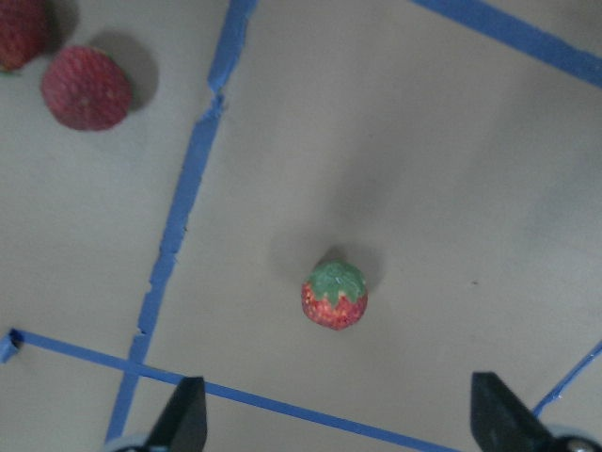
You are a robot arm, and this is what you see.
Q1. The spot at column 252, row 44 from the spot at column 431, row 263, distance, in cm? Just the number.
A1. 13.1

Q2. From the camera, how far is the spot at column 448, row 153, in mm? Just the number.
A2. 190

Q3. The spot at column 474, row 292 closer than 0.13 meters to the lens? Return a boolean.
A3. False

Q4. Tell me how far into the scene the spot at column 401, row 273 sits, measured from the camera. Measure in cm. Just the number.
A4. 22.2

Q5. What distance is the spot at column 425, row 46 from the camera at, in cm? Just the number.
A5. 16.9

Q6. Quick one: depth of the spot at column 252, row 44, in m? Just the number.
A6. 0.170

